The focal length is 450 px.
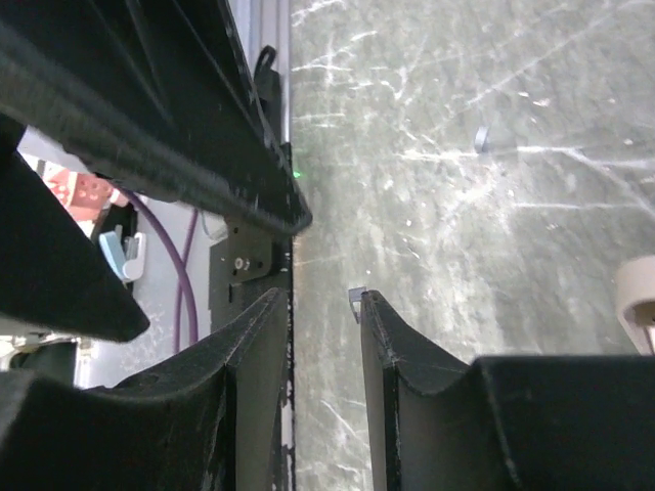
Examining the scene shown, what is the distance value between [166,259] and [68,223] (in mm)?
399

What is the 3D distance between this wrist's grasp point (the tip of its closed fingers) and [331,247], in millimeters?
188

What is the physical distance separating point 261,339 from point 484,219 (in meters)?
0.179

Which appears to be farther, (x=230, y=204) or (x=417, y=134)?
(x=417, y=134)

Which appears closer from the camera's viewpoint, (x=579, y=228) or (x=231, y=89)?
(x=231, y=89)

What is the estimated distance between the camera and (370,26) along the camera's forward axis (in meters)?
0.342

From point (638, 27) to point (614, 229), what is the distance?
9.8cm

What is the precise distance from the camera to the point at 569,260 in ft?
0.686

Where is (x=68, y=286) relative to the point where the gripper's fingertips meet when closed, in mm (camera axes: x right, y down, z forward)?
(-85, -4, 1)

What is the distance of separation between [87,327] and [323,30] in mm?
332

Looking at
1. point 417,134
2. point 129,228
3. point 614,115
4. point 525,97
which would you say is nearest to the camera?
point 614,115

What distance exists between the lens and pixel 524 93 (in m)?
0.240

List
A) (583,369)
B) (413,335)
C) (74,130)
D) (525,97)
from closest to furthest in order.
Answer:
(583,369)
(74,130)
(413,335)
(525,97)

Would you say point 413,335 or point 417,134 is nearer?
point 413,335

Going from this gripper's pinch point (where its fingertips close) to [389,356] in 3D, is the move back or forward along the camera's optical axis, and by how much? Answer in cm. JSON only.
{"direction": "back", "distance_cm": 6.4}

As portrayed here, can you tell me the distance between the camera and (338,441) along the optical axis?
0.982 ft

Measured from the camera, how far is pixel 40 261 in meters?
0.148

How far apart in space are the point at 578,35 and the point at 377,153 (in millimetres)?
140

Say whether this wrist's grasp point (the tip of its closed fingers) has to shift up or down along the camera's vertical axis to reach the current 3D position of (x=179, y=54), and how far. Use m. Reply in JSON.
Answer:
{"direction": "up", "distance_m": 0.058}

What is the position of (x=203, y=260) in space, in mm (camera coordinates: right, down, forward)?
(-131, 16, 474)

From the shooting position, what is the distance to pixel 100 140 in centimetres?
7.4

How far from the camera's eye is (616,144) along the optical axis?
20.2 cm

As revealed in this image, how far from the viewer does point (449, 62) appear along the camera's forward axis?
281 mm

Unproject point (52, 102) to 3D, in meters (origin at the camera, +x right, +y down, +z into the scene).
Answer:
(-0.041, -0.021, 0.067)

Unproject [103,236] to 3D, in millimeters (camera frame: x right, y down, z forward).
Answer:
(-286, -11, 574)

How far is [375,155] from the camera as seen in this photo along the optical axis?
0.317 m

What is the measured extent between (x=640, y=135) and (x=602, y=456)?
0.217 m
